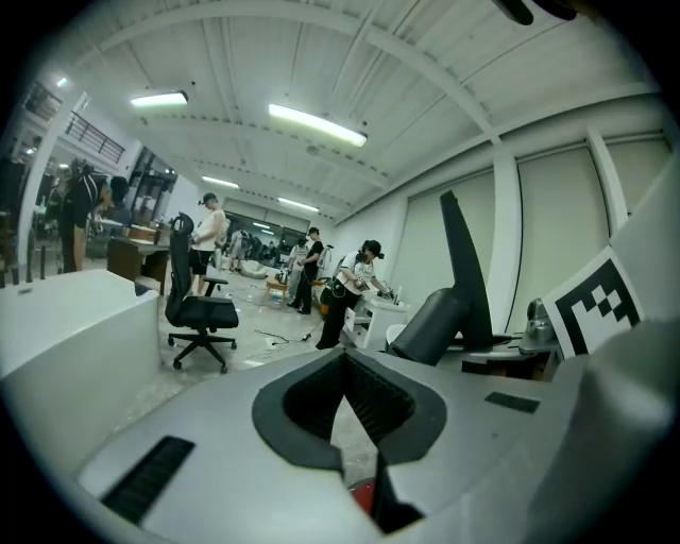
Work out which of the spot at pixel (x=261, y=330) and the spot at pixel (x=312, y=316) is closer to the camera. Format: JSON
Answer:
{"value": "spot at pixel (x=261, y=330)"}
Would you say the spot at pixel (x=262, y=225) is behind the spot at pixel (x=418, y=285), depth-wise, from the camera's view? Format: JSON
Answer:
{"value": true}
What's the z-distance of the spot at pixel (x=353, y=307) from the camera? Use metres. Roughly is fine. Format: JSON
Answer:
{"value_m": 2.0}
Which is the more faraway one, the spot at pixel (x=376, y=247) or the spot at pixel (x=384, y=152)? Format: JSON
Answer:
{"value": "spot at pixel (x=384, y=152)"}
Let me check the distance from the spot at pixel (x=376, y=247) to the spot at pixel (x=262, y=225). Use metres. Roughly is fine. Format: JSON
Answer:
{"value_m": 4.5}
